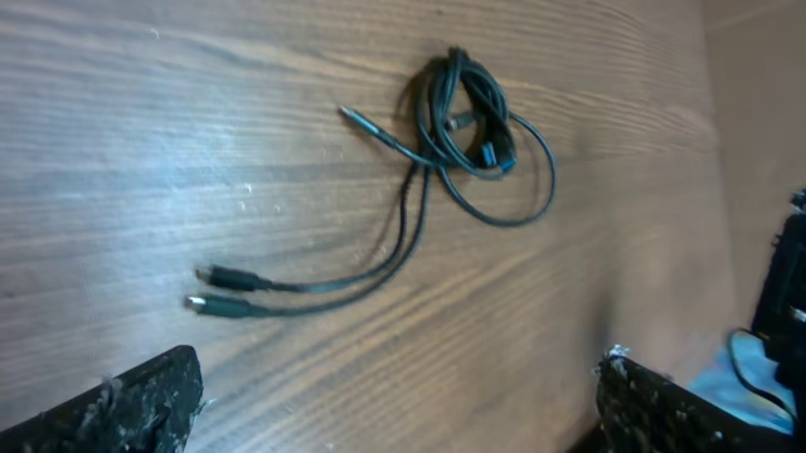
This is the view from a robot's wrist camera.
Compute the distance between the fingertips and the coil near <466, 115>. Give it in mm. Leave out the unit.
277
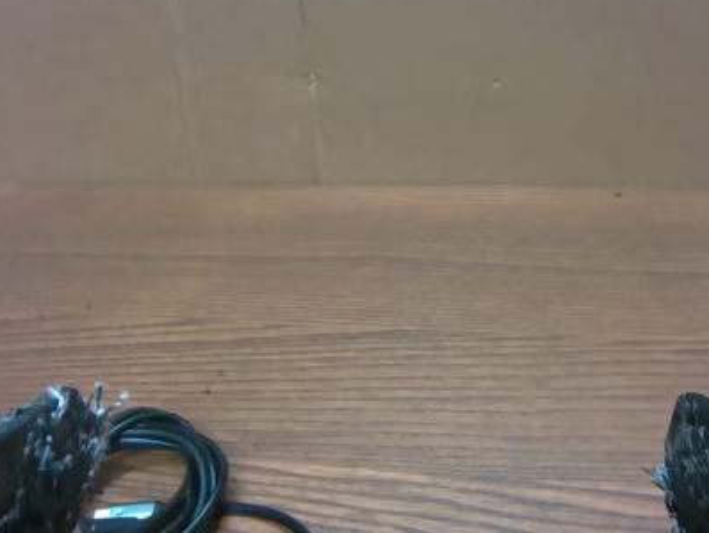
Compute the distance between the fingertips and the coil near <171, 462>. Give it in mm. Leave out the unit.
270
